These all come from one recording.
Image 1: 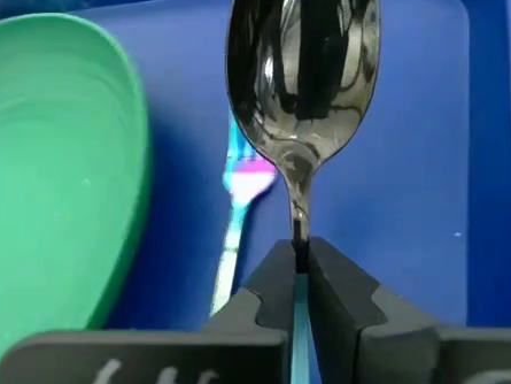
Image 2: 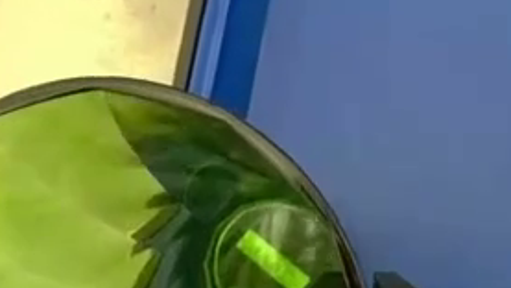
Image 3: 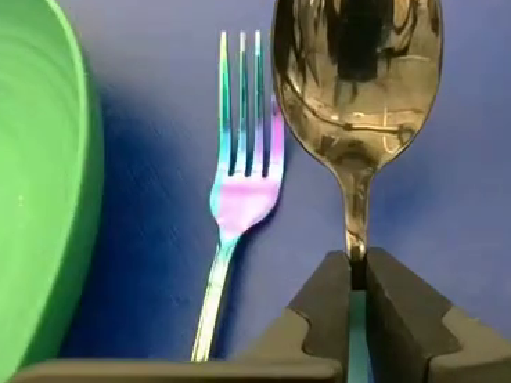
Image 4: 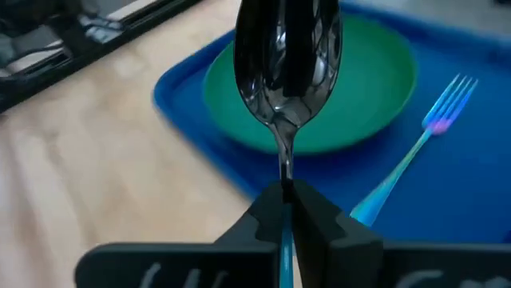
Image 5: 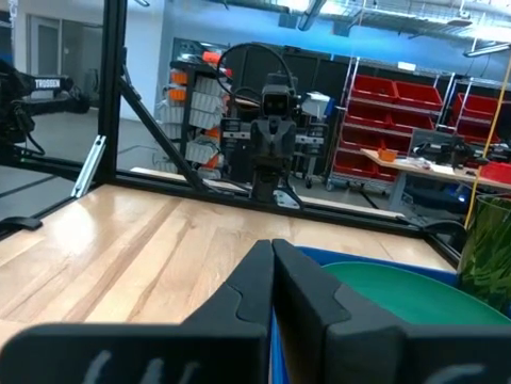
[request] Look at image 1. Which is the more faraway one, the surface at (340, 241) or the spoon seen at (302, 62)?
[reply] The surface at (340, 241) is more distant.
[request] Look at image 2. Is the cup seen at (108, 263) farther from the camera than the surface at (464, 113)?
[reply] no
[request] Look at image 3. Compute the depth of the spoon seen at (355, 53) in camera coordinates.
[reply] It's roughly 9.9 centimetres from the lens.
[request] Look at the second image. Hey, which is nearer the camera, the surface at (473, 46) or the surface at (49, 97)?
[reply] the surface at (49, 97)
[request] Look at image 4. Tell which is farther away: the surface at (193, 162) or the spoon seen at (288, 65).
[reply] The surface at (193, 162).
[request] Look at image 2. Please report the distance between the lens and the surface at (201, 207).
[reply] About 13.7 centimetres from the camera.
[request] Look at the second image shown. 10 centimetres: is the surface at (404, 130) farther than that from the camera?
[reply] yes
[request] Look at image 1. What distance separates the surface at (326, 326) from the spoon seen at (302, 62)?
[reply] Roughly 6.6 centimetres in a straight line.
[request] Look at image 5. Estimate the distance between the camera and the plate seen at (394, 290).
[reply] It's 48.1 centimetres away.
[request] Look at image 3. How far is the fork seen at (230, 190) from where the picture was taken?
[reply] That's 15.3 centimetres.
